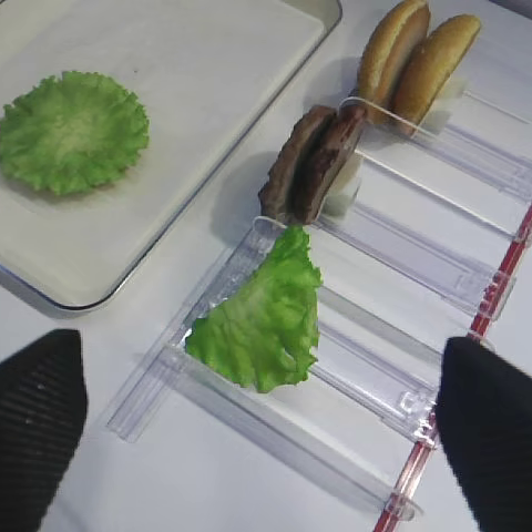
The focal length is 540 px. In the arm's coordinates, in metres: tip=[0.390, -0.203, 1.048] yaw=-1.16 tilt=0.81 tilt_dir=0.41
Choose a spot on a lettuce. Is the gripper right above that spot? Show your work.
Lettuce: pixel (258, 337)
Where the gripper would land: (265, 448)
Gap right in the image ≈ -0.005 m
Gap up in the image ≈ 0.059 m
Image right, in the arm's axes = (cos(yaw), sin(yaw)) = (cos(-1.16), sin(-1.16)) = (0.399, -0.917)
Image up, in the arm's axes = (-sin(yaw), cos(yaw)) = (0.917, 0.399)
Move = gap right × image right + gap up × image up = -0.005 × (0.399, -0.917) + 0.059 × (0.917, 0.399) = (0.052, 0.028) m
Goal = tip + move = (0.390, -0.203) + (0.052, 0.028) = (0.442, -0.175) m
Length of the move = √(0.052² + 0.028²) = 0.059 m
Lined up (within 0.02 m)? 0.059 ≥ 0.02, so no
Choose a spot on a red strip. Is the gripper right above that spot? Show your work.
Red strip: pixel (411, 473)
Where the gripper would land: (265, 448)
Gap right in the image ≈ 0.091 m
Gap up in the image ≈ -0.014 m
Image right, in the arm's axes = (cos(yaw), sin(yaw)) = (cos(-1.16), sin(-1.16)) = (0.399, -0.917)
Image up, in the arm's axes = (-sin(yaw), cos(yaw)) = (0.917, 0.399)
Move = gap right × image right + gap up × image up = 0.091 × (0.399, -0.917) + (-0.014) × (0.917, 0.399) = (0.023, -0.089) m
Goal = tip + move = (0.390, -0.203) + (0.023, -0.089) = (0.413, -0.292) m
Length of the move = √(0.023² + (-0.089)²) = 0.092 m
Lined up (within 0.02 m)? 0.092 ≥ 0.02, so no
